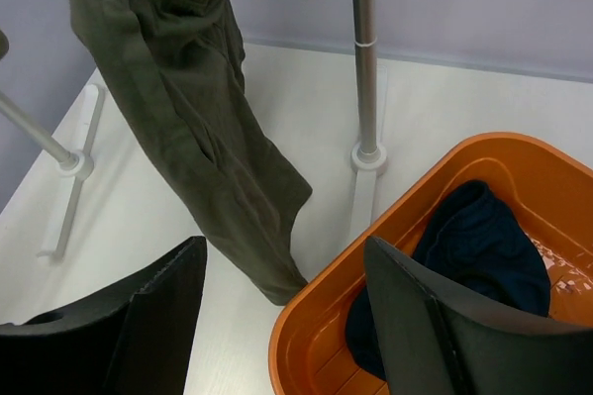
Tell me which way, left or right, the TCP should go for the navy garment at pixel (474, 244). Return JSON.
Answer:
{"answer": "right"}
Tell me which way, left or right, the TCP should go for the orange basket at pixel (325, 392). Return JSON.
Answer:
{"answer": "right"}
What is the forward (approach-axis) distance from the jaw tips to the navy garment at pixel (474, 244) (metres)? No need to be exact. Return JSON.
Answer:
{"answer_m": 0.16}
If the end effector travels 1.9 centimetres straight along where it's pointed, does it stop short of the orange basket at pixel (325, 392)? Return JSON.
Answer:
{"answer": true}
